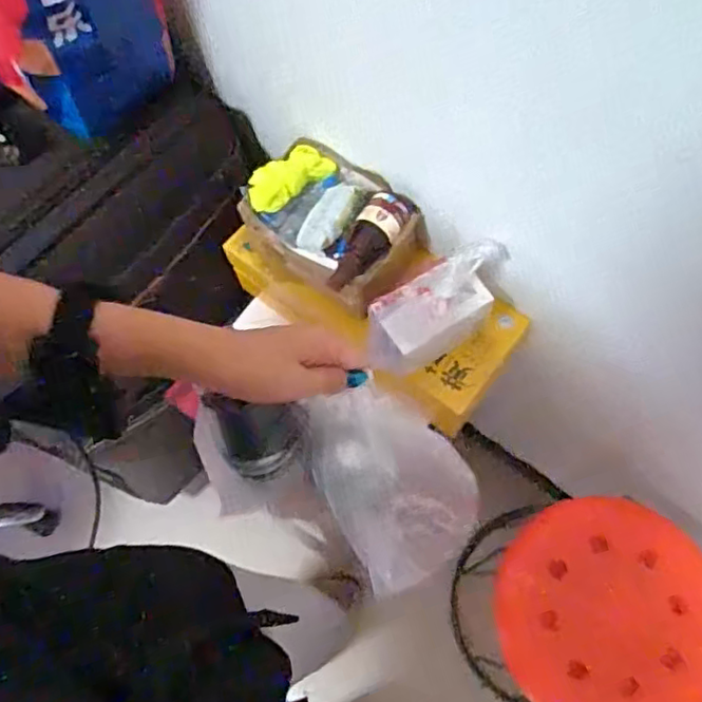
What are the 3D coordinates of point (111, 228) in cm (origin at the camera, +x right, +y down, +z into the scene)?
(-28.1, -14.5, 79.7)

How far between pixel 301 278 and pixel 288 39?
28.8cm

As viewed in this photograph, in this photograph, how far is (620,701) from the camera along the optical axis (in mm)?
780

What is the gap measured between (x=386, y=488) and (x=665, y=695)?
56.9 centimetres

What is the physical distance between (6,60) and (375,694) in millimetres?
1078

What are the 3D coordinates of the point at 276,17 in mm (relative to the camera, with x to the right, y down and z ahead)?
(-86, -390, 771)

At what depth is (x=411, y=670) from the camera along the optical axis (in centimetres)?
115.5

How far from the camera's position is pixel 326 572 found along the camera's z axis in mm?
1145

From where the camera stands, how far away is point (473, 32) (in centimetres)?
77.5

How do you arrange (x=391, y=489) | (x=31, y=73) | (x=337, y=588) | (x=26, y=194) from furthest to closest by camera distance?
1. (x=337, y=588)
2. (x=26, y=194)
3. (x=31, y=73)
4. (x=391, y=489)

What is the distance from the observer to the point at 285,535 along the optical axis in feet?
3.753

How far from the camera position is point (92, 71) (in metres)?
0.688

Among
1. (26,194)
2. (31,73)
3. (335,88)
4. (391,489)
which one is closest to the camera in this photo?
(391,489)

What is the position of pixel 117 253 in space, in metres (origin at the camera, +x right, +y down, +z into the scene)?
(-0.277, -0.117, 0.809)

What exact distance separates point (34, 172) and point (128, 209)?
10.2 centimetres

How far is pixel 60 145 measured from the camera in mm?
747

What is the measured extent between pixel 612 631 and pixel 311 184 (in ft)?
2.157

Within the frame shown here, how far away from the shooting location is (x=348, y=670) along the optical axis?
1.160m

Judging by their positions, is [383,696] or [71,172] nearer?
[71,172]

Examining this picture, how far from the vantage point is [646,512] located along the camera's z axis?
32.70 inches

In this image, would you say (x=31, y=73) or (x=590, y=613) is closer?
(x=31, y=73)

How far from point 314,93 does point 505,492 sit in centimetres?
75.8
